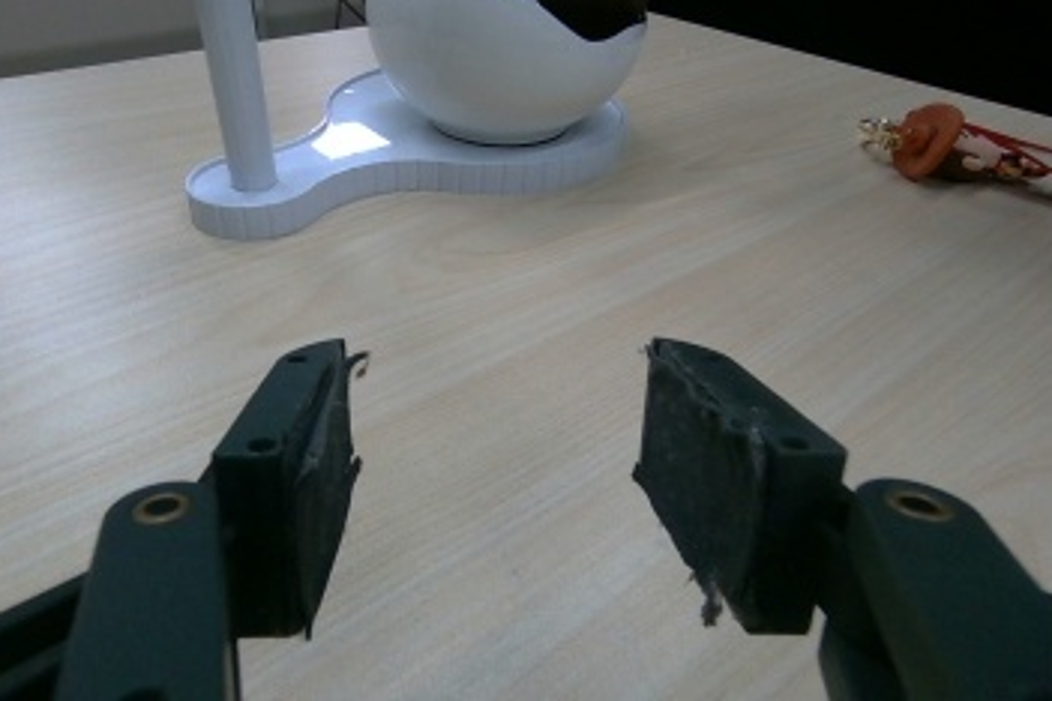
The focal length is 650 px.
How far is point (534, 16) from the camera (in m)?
0.258
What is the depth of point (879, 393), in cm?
20.8
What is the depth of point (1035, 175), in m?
0.330
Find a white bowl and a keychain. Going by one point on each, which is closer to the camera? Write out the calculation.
White bowl: at (487, 64), depth: about 27.3 cm
Keychain: at (942, 148), depth: about 31.6 cm
Compare the depths: 27.3 < 31.6
Closer: white bowl
